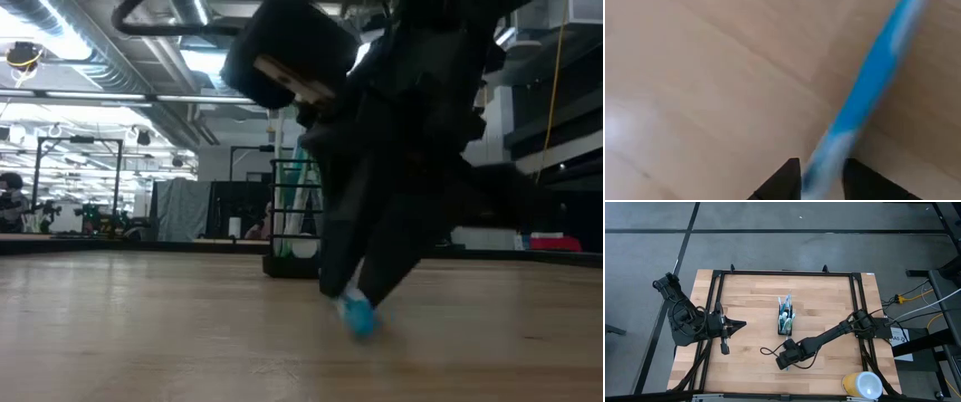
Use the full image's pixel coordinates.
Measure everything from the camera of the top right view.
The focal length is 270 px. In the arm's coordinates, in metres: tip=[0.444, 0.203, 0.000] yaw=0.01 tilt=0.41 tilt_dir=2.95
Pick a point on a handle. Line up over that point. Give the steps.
Handle: pixel (820, 189)
Where the gripper would land: (827, 169)
Gap right in the image ≈ -0.003 m
Gap up in the image ≈ -0.010 m
Image right, in the arm's axes = (cos(yaw), sin(yaw)) = (cos(0.01), sin(0.01)) = (1.000, 0.010)
Image up, in the arm's axes = (-sin(yaw), cos(yaw)) = (-0.010, 1.000)
Move = gap right × image right + gap up × image up = -0.003 × (1.000, 0.010) + (-0.010) × (-0.010, 1.000) = (-0.003, -0.010) m
Goal = tip + move = (0.444, 0.203) + (-0.003, -0.010) = (0.441, 0.193) m
Distance to move = √((-0.003)² + (-0.010)²) = 0.010 m
Lined up before moving (within 0.02 m)? 0.010 < 0.02, so yes
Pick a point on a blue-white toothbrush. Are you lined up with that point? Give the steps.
Blue-white toothbrush: pixel (877, 67)
Where the gripper would land: (827, 169)
Gap right in the image ≈ 0.016 m
Gap up in the image ≈ 0.041 m
Image right, in the arm's axes = (cos(yaw), sin(yaw)) = (cos(0.01), sin(0.01)) = (1.000, 0.010)
Image up, in the arm's axes = (-sin(yaw), cos(yaw)) = (-0.010, 1.000)
Move = gap right × image right + gap up × image up = 0.016 × (1.000, 0.010) + 0.041 × (-0.010, 1.000) = (0.016, 0.041) m
Goal = tip + move = (0.444, 0.203) + (0.016, 0.041) = (0.460, 0.244) m
Distance to move = √(0.016² + 0.041²) = 0.044 m
Lined up (within 0.02 m)? 0.044 ≥ 0.02, so no
